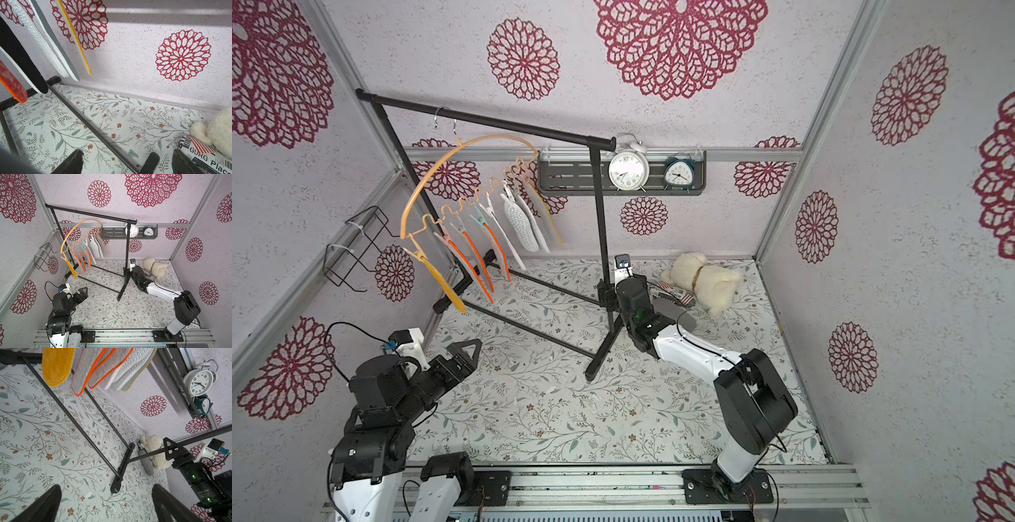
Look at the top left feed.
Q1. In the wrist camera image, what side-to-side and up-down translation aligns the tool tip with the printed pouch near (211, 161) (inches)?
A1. right: 8.0 inches, then down: 6.5 inches

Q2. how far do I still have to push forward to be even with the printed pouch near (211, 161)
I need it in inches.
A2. 4.1 inches

